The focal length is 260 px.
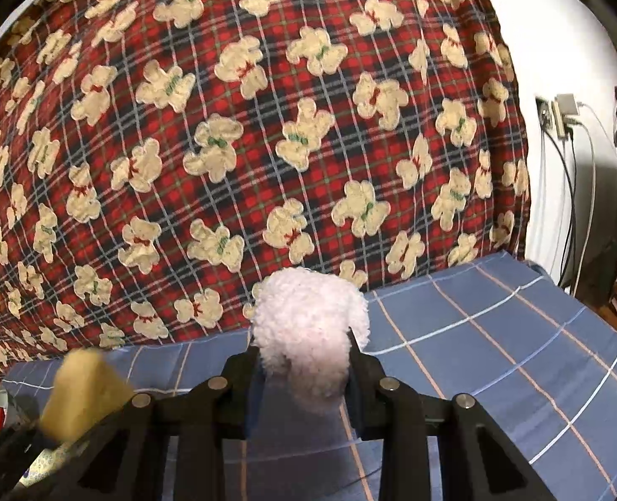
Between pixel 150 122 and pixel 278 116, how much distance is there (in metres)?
0.150

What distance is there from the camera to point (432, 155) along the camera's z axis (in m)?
0.309

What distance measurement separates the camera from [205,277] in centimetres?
31.5

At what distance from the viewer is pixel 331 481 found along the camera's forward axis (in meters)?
0.131

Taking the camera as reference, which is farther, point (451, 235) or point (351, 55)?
point (451, 235)

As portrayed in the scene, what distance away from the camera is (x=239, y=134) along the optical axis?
26.3cm

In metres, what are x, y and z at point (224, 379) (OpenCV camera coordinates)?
(-0.029, 0.044, 0.077)

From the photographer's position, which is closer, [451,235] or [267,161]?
[267,161]

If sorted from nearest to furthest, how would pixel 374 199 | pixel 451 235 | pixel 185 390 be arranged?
1. pixel 185 390
2. pixel 374 199
3. pixel 451 235

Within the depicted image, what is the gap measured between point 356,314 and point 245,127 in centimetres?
24.3

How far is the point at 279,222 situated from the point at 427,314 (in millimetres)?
217

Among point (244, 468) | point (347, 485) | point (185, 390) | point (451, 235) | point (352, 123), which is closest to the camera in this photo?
point (347, 485)

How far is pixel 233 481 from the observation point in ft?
0.446

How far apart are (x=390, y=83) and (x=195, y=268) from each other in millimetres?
343

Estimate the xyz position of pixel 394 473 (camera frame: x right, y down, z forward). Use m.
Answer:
(0.020, 0.048, 0.038)

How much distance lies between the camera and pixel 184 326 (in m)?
0.336

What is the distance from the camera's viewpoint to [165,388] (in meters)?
0.245

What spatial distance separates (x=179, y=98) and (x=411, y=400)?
325mm

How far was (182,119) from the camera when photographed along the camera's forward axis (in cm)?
23.8

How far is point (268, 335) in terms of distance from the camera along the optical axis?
0.331 ft

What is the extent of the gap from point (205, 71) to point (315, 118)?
0.465 ft

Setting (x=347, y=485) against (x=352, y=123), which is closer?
(x=347, y=485)

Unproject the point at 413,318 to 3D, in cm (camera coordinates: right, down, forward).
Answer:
(13.0, 8.2, 29.1)
